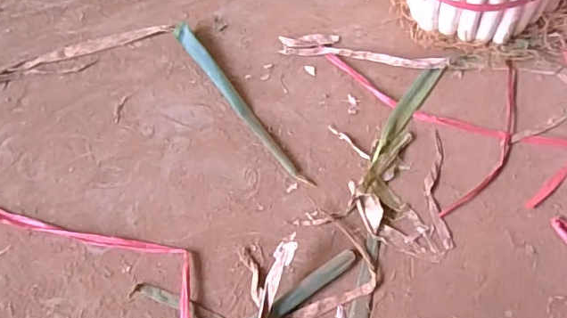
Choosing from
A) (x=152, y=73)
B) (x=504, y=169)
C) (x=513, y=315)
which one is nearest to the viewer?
(x=513, y=315)

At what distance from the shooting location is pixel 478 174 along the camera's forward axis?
59.7 cm

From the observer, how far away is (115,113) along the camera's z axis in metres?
0.65

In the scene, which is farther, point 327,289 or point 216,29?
point 216,29

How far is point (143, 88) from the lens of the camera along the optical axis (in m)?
0.66

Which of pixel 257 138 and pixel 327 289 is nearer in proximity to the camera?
pixel 327 289

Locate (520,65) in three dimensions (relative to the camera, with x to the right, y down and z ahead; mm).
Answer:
(307, -121, 642)

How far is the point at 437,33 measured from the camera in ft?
2.14

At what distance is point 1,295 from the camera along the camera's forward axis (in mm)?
564

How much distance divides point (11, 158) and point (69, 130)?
0.254ft

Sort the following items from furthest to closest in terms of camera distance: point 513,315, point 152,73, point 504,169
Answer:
point 152,73 > point 504,169 > point 513,315

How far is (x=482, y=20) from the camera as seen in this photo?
0.61m

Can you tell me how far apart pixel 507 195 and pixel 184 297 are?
39.1 centimetres

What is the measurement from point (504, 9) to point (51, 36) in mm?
598

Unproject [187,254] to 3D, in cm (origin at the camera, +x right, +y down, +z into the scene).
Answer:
(-11.0, 10.9, 57.2)

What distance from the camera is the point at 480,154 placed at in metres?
0.60

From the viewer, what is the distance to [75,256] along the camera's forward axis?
578 mm

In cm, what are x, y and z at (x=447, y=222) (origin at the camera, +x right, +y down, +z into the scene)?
(19.2, 7.4, 57.9)

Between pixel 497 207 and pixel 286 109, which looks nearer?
pixel 497 207

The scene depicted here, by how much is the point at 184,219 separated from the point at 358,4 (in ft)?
1.24

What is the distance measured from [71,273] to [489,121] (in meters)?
0.53

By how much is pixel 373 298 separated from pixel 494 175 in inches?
8.29

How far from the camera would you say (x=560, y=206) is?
0.58 m
